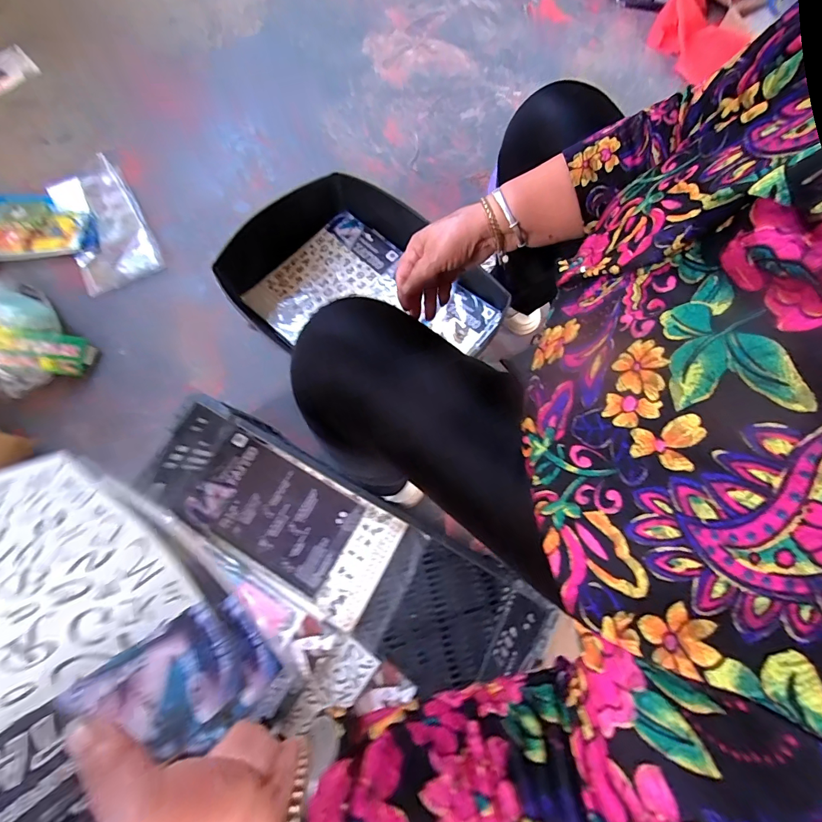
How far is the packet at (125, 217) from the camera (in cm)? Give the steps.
Edges: (98, 154), (150, 276)
True size ≈ 28.8 cm
Apparent size = sqrt((150 - 98)^2 + (276 - 154)^2) = 133 px
Focal length ≈ 410 px
Depth = focal length * true size / apparent size = 410 * 28.8 / 133 = 88.8 cm
